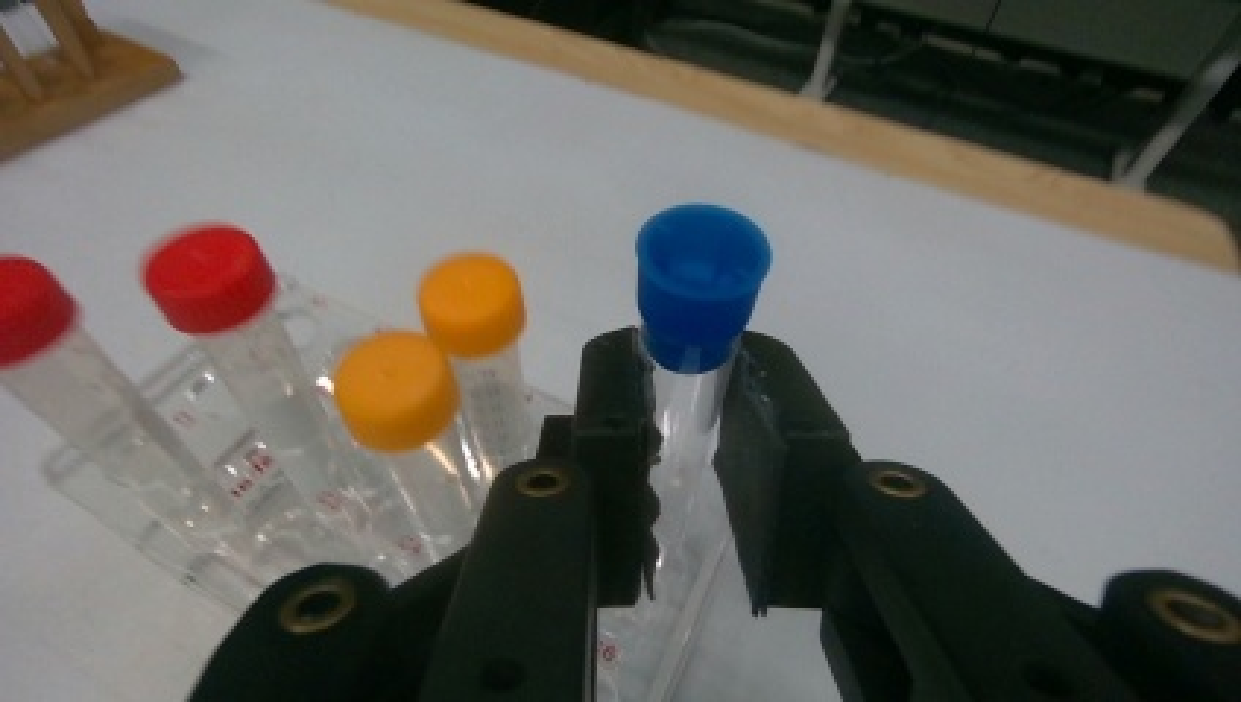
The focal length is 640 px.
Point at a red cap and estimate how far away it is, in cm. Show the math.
Location: (209, 276)
Opposite edges: (161, 310), (256, 247)
Size in the image = √((256 - 161)² + (310 - 247)²) = 114 px
Actual size ≈ 2.0 cm
Depth = focal length · actual size / size in the image = 640 · 2.0 / 114 = 11.2 cm
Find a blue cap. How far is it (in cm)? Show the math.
Location: (703, 253)
Opposite edges: (639, 289), (759, 289)
Size in the image = 759 - 639 = 120 px
Actual size ≈ 1.2 cm
Depth = focal length · actual size / size in the image = 640 · 1.2 / 120 = 6.4 cm
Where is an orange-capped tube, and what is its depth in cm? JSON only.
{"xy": [472, 305], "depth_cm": 12.4}
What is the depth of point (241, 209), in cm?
32.4
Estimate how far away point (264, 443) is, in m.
0.16
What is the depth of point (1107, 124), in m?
1.64
